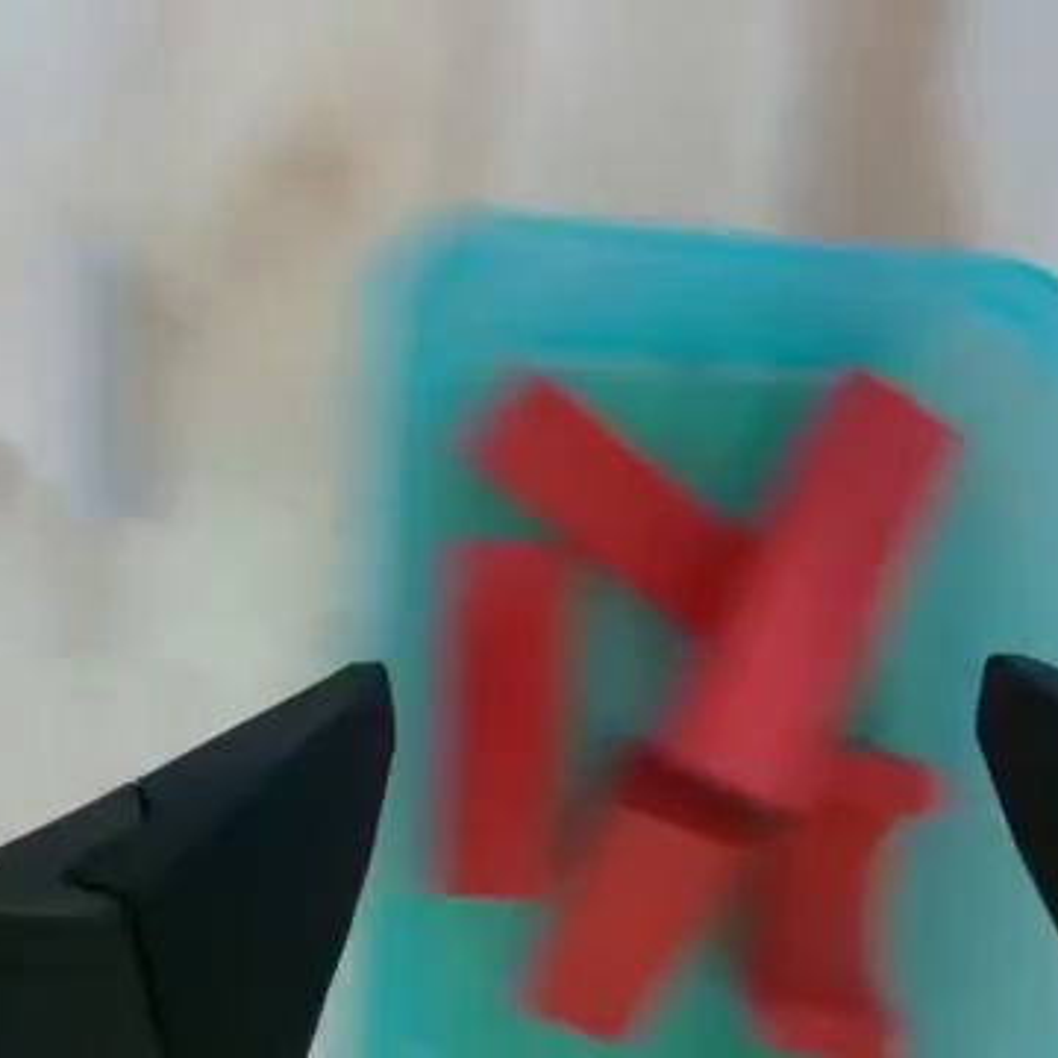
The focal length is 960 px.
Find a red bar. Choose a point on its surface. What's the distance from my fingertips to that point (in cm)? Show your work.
Where the fingertips would meet: pixel (685, 705), depth ≈ 11.0 cm
Red bar: pixel (506, 659), depth ≈ 19.6 cm
Forward = object depth − fingertip depth = 19.6 − 11.0 = 8.6 cm
Right of the fingertips ≈ -2.9 cm
Down from the fingertips ≈ 0.6 cm
Total distance = √(forward² + right² + down²) = √(8.6² + (-2.9)² + 0.6²) = 9.1 cm
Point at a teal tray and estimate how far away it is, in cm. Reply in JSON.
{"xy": [695, 324], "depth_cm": 20.6}
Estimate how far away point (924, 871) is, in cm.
20.6
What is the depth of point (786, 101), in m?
0.225
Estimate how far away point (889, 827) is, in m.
0.199
